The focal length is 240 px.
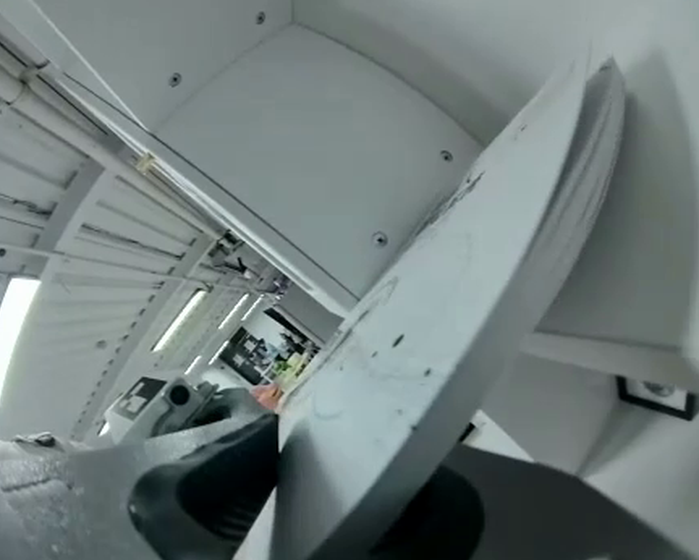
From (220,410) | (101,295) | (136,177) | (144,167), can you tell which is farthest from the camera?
(101,295)

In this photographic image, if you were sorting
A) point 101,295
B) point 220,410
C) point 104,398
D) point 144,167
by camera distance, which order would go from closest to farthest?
point 220,410
point 144,167
point 101,295
point 104,398

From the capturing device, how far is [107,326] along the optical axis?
2041 mm

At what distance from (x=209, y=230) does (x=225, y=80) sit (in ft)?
8.06

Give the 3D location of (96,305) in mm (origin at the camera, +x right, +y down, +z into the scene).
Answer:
(-2571, 208, 1714)

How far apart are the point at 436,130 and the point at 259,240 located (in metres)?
0.23

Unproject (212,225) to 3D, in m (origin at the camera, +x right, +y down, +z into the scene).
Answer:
(-1.435, -0.606, 2.342)

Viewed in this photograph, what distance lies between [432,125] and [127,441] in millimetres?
434

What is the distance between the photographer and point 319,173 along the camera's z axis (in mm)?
228

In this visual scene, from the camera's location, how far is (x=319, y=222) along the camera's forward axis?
0.733 ft

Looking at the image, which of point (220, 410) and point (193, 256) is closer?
point (220, 410)

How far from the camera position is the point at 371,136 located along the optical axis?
241mm

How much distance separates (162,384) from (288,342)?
156.36 inches

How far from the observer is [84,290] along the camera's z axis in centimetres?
148.2

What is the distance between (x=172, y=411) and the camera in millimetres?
161

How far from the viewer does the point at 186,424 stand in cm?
15.8

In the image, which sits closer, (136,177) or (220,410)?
(220,410)

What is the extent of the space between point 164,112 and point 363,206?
0.783ft

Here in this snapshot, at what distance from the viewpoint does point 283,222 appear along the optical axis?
0.22 metres

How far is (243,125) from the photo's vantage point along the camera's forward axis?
21.8 centimetres

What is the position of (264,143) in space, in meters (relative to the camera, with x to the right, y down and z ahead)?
(-0.080, -0.139, 0.220)

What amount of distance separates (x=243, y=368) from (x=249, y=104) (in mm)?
4208
